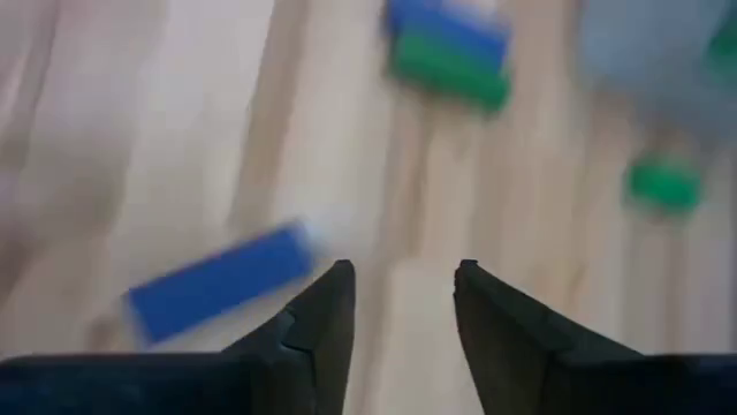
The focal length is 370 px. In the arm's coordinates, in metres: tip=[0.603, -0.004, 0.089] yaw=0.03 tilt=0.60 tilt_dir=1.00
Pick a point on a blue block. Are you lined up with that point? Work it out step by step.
Blue block: at (219, 283)
Spot straight below the gripper: (331, 271)
Gap right in the picture ~ -0.052 m
Gap up in the picture ~ -0.004 m
Picture right, in the arm's axes = (cos(yaw), sin(yaw)) = (cos(0.03), sin(0.03)) = (1.000, 0.030)
Picture up, in the arm's axes = (-sin(yaw), cos(yaw)) = (-0.030, 1.000)
Move = gap right * picture right + gap up * picture up = -0.052 * (1.000, 0.030) + (-0.004) * (-0.030, 1.000) = (-0.052, -0.006) m
Goal = tip + move = (0.603, -0.004) + (-0.052, -0.006) = (0.551, -0.010) m
Length of the move = sqrt((-0.052)**2 + (-0.006)**2) = 0.052 m
Lined up (within 0.02 m)? 0.052 >= 0.02, so no
